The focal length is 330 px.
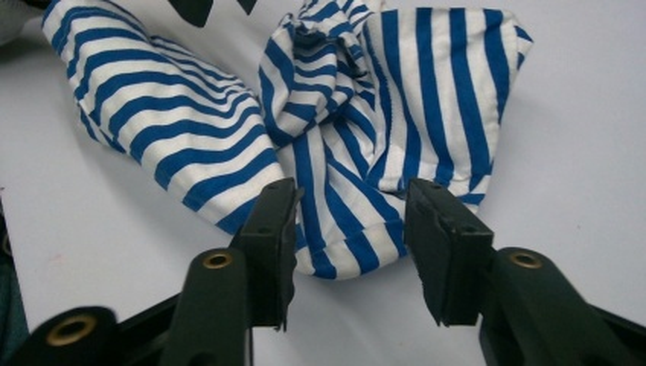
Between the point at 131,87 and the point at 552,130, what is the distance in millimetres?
241

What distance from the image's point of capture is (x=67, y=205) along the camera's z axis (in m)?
0.19

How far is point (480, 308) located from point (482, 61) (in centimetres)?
14.6

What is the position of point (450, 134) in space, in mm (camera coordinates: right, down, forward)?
(69, -26, 179)

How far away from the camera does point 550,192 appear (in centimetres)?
17.3

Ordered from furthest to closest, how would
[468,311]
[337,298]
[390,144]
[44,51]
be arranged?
[44,51]
[390,144]
[337,298]
[468,311]

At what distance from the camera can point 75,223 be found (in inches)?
7.23

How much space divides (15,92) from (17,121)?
40 mm

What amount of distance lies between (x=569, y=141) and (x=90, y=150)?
298 mm

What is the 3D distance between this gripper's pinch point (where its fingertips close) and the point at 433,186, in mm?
29

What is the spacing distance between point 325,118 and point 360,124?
2.2 cm

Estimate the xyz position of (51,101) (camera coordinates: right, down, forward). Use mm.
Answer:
(-207, -62, 250)

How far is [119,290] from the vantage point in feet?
0.52

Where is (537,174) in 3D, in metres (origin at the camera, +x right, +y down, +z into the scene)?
(0.117, -0.004, 0.180)

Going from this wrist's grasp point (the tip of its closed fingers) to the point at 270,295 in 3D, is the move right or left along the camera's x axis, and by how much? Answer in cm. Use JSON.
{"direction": "left", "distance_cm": 2.0}

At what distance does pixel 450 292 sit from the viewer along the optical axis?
0.07 metres

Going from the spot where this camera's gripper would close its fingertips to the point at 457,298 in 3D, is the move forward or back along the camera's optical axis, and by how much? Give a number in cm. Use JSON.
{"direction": "back", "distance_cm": 3.7}

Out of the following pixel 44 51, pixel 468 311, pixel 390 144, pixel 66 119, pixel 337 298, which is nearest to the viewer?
pixel 468 311

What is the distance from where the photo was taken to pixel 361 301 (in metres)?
0.15

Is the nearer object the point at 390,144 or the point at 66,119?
the point at 390,144

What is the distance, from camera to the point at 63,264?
0.555 feet

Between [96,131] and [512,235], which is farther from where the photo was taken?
[96,131]

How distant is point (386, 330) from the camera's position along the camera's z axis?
0.14 meters

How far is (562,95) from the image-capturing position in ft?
0.71

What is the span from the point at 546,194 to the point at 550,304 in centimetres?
14.2

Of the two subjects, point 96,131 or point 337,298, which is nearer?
point 337,298

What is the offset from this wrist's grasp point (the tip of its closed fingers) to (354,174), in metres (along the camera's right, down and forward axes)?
(0.008, -0.011, 0.070)
